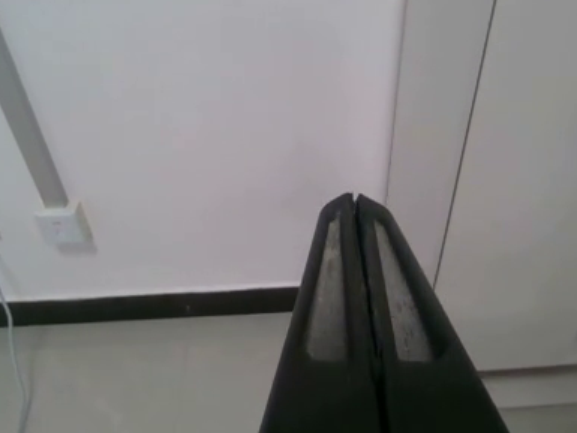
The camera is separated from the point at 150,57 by 65.7 centimeters.
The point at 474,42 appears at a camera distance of 40.0 centimeters.
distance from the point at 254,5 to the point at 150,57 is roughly 15.4 centimeters
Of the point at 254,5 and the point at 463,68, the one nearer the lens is the point at 463,68.
